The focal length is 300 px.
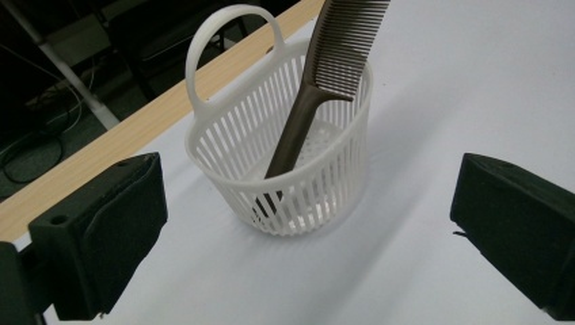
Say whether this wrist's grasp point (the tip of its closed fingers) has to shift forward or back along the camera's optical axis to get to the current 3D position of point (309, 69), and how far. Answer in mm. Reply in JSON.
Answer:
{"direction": "forward", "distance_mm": 97}

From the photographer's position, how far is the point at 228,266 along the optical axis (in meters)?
0.227

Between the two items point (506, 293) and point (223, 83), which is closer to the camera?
point (506, 293)

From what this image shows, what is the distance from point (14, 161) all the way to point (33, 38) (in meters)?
0.599

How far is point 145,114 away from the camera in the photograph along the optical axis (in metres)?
0.396

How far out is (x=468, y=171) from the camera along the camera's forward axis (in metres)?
0.084

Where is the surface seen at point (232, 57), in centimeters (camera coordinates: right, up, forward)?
(-8.4, 16.1, 44.9)

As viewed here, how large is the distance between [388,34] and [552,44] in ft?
0.584

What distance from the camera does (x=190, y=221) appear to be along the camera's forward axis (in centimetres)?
25.7

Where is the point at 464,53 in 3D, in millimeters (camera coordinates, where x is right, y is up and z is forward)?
(206, 128, 341)

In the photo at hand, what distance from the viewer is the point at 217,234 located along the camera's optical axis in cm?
24.5

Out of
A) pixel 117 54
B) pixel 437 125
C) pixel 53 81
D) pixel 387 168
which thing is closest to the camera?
pixel 387 168

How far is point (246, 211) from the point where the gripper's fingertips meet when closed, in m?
0.111

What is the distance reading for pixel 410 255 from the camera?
0.211 meters

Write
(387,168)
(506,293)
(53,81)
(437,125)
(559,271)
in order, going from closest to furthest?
(559,271), (506,293), (387,168), (437,125), (53,81)

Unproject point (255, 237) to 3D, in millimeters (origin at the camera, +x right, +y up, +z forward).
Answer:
(-26, -61, 238)

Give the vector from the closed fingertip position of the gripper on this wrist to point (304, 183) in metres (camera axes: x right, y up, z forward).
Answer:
(0.000, -0.011, 0.068)

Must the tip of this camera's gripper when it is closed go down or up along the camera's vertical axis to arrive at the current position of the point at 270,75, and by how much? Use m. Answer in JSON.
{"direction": "up", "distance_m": 0.071}

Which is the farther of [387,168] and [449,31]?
[449,31]

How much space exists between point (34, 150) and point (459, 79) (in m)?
1.755

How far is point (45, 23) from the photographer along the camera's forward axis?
140.1cm

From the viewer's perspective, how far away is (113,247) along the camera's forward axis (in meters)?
0.067

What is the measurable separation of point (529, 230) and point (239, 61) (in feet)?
1.383

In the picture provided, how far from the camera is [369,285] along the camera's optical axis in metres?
0.203

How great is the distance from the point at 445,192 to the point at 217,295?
0.637 ft

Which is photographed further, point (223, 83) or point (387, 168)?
point (223, 83)

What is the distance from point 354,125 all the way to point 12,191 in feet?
5.335
